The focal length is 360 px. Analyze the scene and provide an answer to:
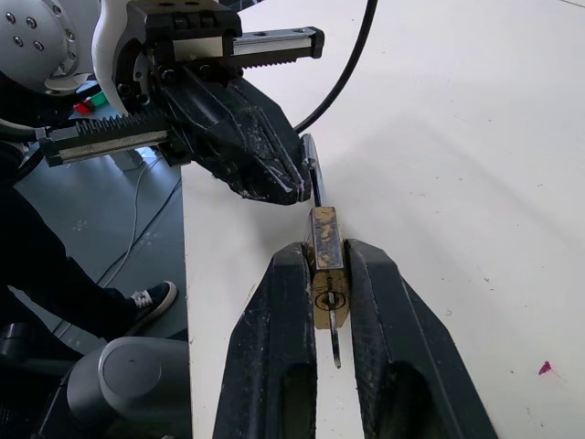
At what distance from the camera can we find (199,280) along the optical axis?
227mm

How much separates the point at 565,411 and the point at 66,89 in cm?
27.6

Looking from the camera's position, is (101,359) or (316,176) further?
(101,359)

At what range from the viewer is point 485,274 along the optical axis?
0.174 metres

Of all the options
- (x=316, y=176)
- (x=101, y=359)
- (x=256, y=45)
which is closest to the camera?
(x=316, y=176)

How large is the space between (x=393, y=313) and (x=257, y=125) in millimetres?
75

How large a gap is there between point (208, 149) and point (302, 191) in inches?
1.59

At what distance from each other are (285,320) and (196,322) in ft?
0.520

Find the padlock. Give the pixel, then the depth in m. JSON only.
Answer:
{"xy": [324, 251], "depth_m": 0.089}

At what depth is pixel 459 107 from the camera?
0.249m

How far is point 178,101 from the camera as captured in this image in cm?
13.1

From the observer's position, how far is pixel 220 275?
0.226 meters

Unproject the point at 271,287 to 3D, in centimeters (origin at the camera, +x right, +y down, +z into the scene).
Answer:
(-0.3, 1.4, 7.4)

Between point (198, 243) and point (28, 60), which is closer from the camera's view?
point (28, 60)

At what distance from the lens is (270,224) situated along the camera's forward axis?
0.240m

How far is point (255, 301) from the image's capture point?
0.074m

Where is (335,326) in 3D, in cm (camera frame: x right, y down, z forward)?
(1.3, 3.0, 10.0)

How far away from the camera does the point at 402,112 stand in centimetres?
26.7
